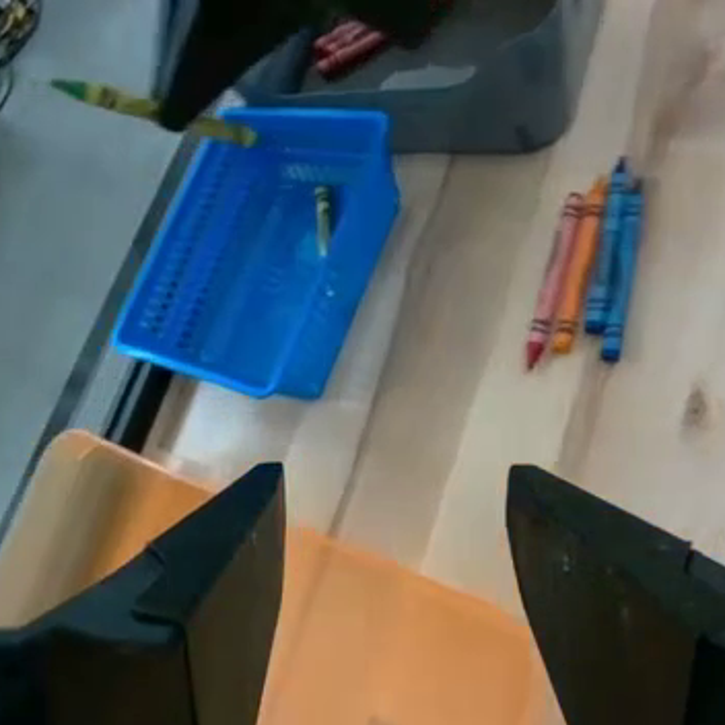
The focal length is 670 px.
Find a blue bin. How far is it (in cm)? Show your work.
Position in the image: (242, 305)
Edge pixels: (174, 200), (367, 281)
Span in the image = √((367 − 174)² + (281 − 200)²) = 209 px
Real span ≈ 11.7 cm
Depth = focal length × real span ÷ span in the image = 670 × 11.7 ÷ 209 = 37.5 cm
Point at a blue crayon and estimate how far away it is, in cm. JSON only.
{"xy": [631, 233], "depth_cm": 30.3}
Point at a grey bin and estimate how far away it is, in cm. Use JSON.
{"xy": [476, 93], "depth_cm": 31.2}
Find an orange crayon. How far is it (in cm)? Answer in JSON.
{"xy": [590, 225], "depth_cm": 31.1}
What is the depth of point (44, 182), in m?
2.038
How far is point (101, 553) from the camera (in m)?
0.373
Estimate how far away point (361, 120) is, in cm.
32.9
